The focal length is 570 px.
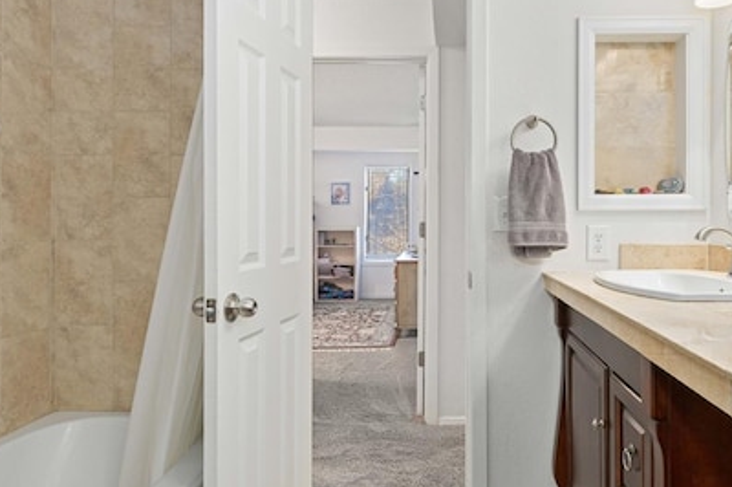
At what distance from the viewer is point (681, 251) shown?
190 cm

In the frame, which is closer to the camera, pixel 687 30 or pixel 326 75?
pixel 687 30

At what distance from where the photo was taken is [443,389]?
3.16m

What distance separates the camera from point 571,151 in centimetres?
195

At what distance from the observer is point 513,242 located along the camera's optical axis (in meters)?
1.91

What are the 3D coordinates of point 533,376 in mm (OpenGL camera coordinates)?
(613, -481, -2018)

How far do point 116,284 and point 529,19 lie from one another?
1809 millimetres

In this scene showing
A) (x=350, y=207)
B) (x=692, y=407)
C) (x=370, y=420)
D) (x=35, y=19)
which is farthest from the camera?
(x=350, y=207)

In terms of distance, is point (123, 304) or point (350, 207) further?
point (350, 207)

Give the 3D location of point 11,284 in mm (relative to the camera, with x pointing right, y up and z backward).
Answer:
(-1172, -133, -2096)

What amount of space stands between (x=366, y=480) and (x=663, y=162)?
5.98ft

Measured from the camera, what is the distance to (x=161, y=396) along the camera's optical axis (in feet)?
5.72

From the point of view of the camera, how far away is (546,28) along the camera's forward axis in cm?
196

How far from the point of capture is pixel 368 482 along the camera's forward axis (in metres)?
2.54

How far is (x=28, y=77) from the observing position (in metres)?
2.12

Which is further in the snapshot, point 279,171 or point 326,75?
point 326,75

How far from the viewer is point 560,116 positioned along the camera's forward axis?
77.2 inches

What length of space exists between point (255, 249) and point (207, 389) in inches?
15.3

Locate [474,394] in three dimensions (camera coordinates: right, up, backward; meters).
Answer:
(0.40, -0.54, -2.02)

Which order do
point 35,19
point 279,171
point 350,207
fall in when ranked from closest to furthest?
1. point 279,171
2. point 35,19
3. point 350,207

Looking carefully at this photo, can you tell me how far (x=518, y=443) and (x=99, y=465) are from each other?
1458mm

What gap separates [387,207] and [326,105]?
2782mm

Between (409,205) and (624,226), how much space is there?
6.38m
